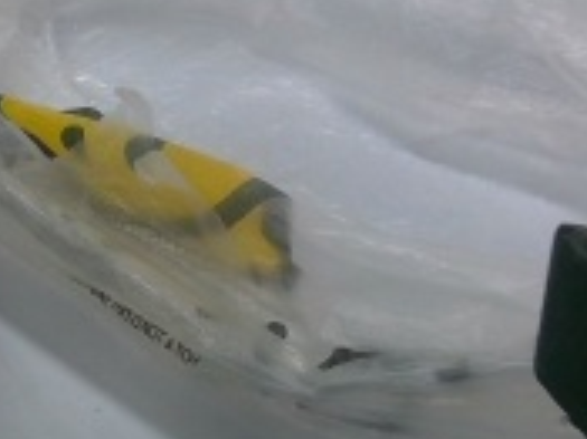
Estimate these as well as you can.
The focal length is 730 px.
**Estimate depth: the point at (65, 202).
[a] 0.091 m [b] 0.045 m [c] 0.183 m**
c

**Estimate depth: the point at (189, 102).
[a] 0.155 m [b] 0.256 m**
b

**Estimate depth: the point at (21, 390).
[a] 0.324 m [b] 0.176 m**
b

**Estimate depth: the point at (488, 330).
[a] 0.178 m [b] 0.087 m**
a

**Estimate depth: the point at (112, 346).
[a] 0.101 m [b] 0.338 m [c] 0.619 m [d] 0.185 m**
d

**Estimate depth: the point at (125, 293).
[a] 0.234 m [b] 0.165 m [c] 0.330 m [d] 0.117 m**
b

